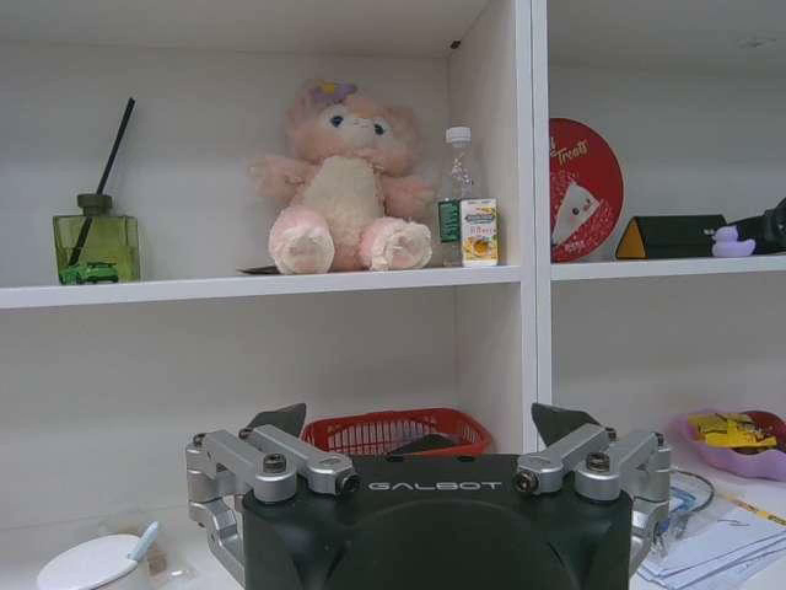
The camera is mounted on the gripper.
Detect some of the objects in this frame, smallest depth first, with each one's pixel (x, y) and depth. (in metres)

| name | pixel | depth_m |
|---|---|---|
| green toy car | [95, 272] | 0.501 |
| small juice carton | [479, 236] | 0.569 |
| clear plastic bottle | [459, 181] | 0.613 |
| pink plush toy | [349, 194] | 0.618 |
| green glass diffuser bottle | [96, 246] | 0.639 |
| purple rubber duck | [728, 243] | 0.667 |
| yellow snack packet | [732, 430] | 0.733 |
| red plastic basket | [378, 433] | 0.767 |
| purple bowl | [689, 429] | 0.794 |

